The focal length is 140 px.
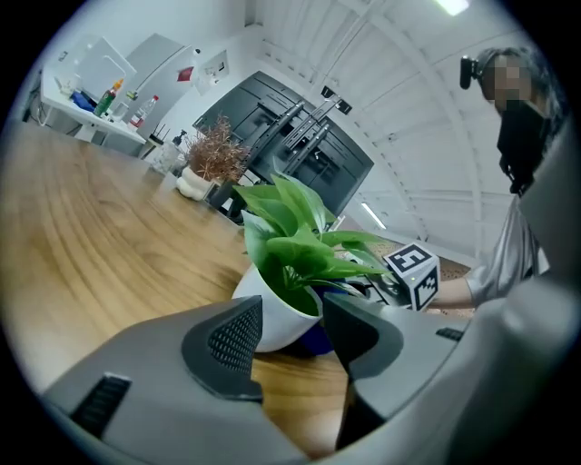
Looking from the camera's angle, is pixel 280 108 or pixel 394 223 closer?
pixel 280 108

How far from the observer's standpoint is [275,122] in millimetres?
677

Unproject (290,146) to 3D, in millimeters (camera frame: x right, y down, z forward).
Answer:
(-8, -497, 735)

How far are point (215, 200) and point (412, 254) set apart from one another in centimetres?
80.4

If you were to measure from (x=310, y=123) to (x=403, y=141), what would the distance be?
200.1cm

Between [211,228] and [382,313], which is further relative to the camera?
[211,228]

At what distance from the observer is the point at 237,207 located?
1.773 metres

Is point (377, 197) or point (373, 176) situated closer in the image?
point (373, 176)

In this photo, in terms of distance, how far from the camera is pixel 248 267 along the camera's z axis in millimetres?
308

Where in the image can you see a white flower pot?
(272, 313)

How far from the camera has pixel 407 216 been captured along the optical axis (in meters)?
3.016

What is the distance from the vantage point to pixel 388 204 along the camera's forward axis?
10.691 ft

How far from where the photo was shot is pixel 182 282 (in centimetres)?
13.9

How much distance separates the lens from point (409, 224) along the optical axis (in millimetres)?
3198

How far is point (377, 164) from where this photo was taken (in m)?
2.211

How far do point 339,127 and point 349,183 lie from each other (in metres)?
0.442

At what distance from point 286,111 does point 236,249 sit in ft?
2.828

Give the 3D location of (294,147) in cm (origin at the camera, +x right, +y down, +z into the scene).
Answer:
(1.3, -50.8, 76.0)
